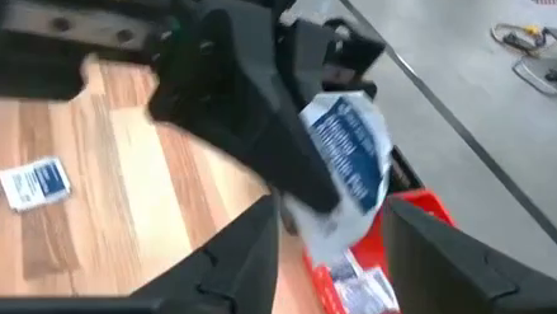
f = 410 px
Question: Pick the farther one: the spot at pixel [500, 60] or the spot at pixel [263, 310].
Answer: The spot at pixel [500, 60] sits farther back.

Question: At what distance from the camera does the spot at pixel [56, 48] appear?
Answer: Roughly 14.3 cm from the viewpoint.

Question: Is the spot at pixel [301, 249] further away from the camera than the spot at pixel [418, 34]? Answer yes or no.
Answer: no

Question: Could you estimate how far the spot at pixel [412, 284] is from the camera?
Answer: Depth: 8.5 cm.

Question: Depth to the spot at pixel [473, 170], please.
Answer: It's roughly 187.4 cm from the lens.

